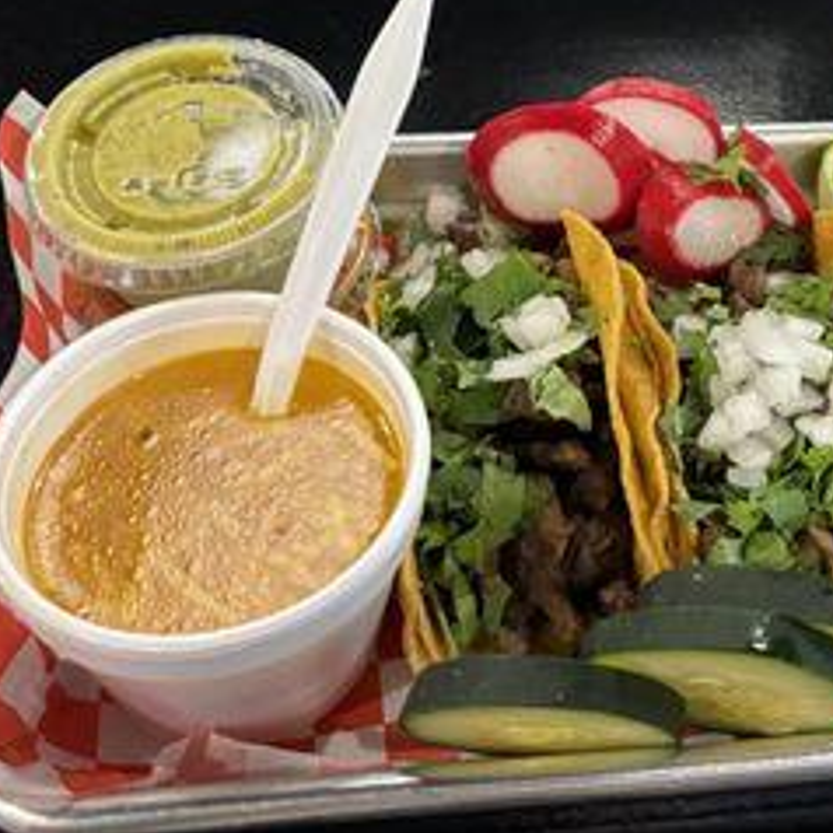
Q1. 20cm wide hole, the white plastic cup at x=229, y=656 pass or not
A1. yes

Q2. What width must the gripper clear to close on the plastic container of green sauce? Tell me briefly.
A2. It measures about 7.0cm.

Q3. The white plastic cup at x=229, y=656 and the plastic container of green sauce at x=183, y=166: distance? Tell me briefly.
A3. About 12.1cm, straight-line.

Q4. how far away is the red and white checkered paper liner at x=106, y=747 from the white plastic spoon at x=344, y=190
Tell me briefly.
A4. About 11.8cm, straight-line.

